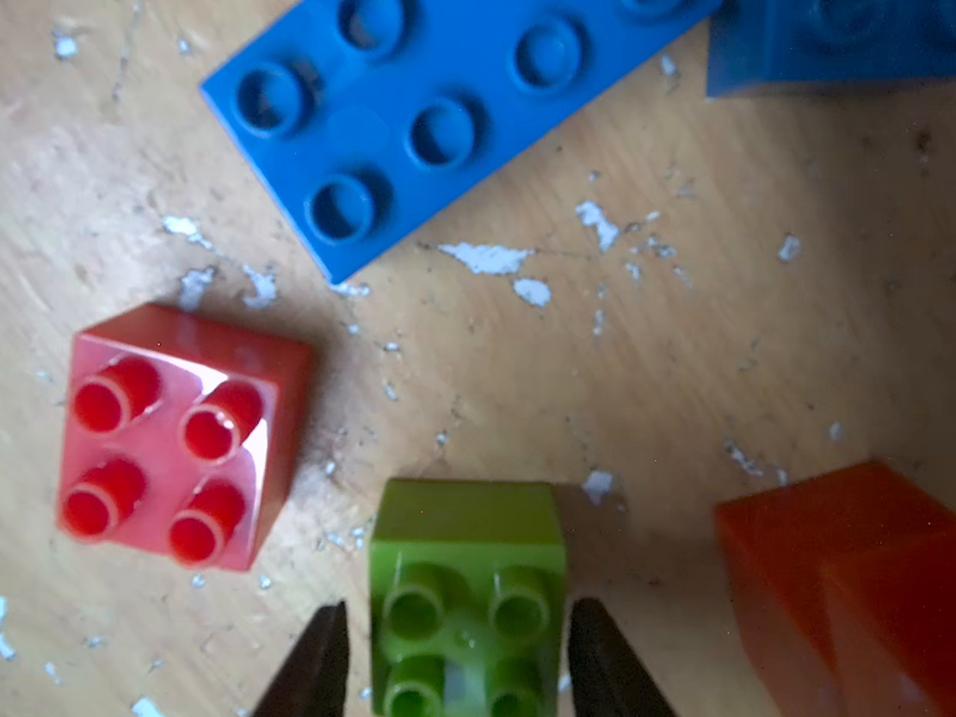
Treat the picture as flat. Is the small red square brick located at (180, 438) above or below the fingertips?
above

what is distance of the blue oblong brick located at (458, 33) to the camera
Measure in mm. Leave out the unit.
75

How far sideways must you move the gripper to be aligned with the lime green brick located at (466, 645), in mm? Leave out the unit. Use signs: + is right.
3

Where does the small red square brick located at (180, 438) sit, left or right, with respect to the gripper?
left

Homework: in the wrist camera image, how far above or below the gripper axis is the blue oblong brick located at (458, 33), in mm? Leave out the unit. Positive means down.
-84

